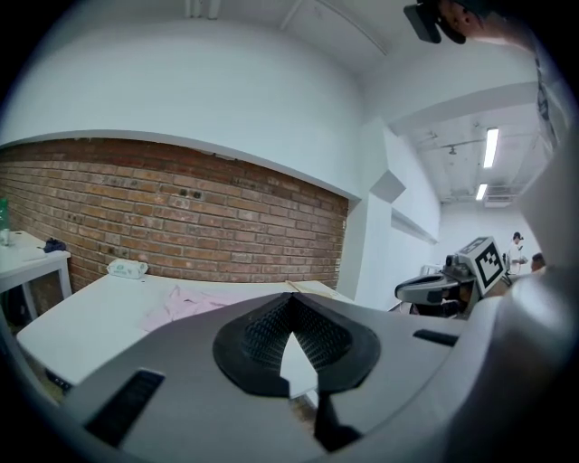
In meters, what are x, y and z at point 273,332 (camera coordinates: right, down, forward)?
(-0.010, 0.064, 0.071)

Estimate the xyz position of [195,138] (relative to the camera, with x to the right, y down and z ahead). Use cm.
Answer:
(-40.9, -39.0, 46.9)

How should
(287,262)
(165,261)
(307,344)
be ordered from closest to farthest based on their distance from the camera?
1. (307,344)
2. (165,261)
3. (287,262)

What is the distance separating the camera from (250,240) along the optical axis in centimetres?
73.8

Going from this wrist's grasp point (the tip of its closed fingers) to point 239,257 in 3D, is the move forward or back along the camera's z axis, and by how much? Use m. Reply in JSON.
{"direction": "forward", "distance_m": 0.601}

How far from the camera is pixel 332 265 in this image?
1.028m

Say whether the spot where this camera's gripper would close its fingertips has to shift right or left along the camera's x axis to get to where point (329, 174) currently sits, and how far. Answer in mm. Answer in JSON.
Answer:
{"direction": "right", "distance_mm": 248}

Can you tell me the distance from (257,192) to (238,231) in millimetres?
246

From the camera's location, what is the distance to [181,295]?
1.359 ft

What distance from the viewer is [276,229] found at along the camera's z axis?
80.7cm

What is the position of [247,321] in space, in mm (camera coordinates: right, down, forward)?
(-20, 46, 57)

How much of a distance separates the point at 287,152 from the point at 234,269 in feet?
2.265

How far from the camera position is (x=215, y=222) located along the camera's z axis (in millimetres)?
652

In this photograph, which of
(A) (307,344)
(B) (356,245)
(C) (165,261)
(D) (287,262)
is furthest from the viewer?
(B) (356,245)

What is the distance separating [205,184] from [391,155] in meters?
1.268

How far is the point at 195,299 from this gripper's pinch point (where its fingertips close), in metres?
0.496

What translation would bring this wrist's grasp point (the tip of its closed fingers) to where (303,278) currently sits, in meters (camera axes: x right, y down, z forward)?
(0.090, 0.296, 0.796)

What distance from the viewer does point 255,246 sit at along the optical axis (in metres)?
0.751

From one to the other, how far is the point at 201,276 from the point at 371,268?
1.152 metres

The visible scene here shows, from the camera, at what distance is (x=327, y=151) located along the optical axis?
80.6 cm

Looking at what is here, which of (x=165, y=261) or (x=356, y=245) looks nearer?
(x=165, y=261)

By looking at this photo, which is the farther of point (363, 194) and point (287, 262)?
point (363, 194)

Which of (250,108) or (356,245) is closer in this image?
(250,108)

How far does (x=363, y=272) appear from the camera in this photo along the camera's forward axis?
91.3 centimetres

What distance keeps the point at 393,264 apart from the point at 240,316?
2251 millimetres

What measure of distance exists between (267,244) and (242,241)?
5.76 inches

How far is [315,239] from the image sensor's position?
0.943 metres
